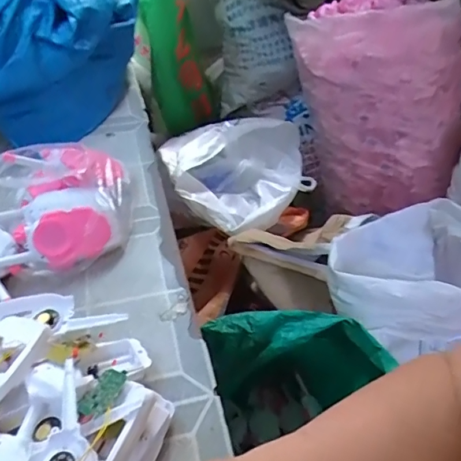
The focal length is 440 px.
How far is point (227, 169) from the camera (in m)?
1.049
